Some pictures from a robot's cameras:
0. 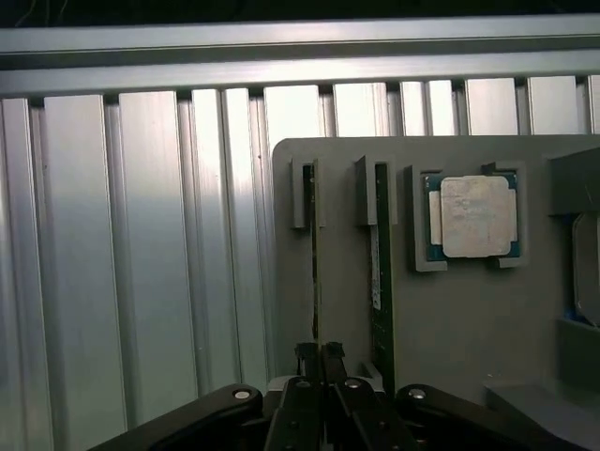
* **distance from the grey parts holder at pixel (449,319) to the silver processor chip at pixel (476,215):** 6.0 cm
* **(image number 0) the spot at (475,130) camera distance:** 21.6 cm
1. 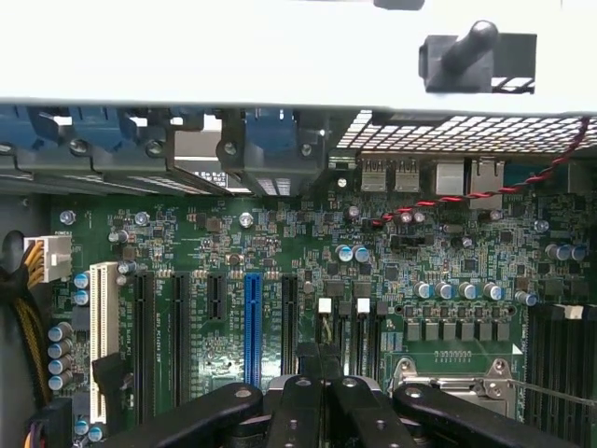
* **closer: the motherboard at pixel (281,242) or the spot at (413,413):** the spot at (413,413)
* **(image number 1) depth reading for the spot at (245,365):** 20.8 cm
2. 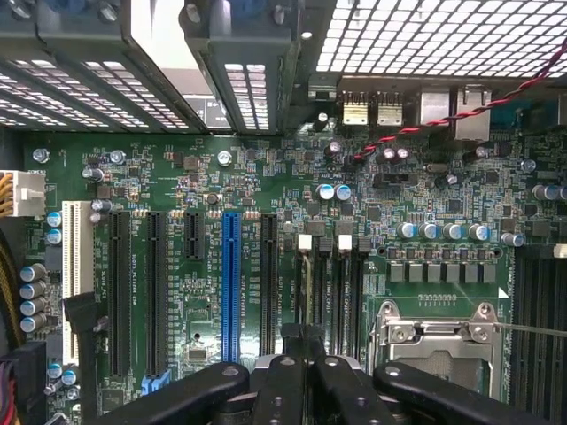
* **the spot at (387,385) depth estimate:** 9.0 cm
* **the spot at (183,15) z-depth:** 8.4 cm
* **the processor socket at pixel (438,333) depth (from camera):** 19.5 cm
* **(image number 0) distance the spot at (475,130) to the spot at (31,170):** 25.2 cm
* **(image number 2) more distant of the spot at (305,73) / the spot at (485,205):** the spot at (485,205)
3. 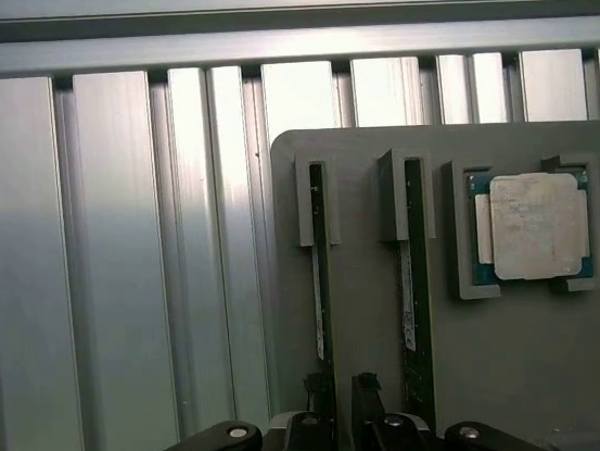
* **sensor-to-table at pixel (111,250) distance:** 18.4 cm
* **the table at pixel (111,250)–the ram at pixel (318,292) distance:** 9.0 cm
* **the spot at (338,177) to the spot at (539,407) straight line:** 13.5 cm
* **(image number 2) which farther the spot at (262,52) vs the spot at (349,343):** the spot at (349,343)
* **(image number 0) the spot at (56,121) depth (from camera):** 20.0 cm
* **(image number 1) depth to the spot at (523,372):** 21.6 cm
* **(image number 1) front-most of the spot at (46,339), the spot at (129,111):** the spot at (129,111)
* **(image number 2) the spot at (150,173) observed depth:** 19.3 cm
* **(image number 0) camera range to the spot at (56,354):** 19.8 cm
